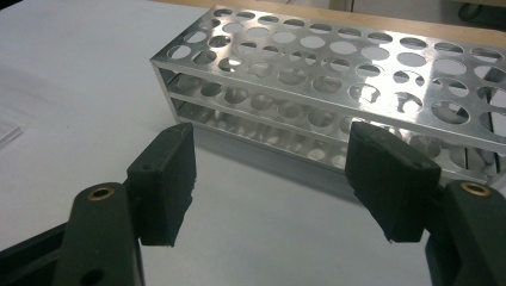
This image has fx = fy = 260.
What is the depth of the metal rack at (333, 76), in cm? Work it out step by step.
Real span ~ 22.3 cm
Edge pixels: (154, 68), (489, 118)
Span in the image = sqrt((489 - 154)**2 + (118 - 68)**2) = 339 px
Depth = focal length * real span / span in the image = 260 * 22.3 / 339 = 17.1 cm
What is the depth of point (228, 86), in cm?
20.1
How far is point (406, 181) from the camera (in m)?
0.070
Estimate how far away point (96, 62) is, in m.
0.339
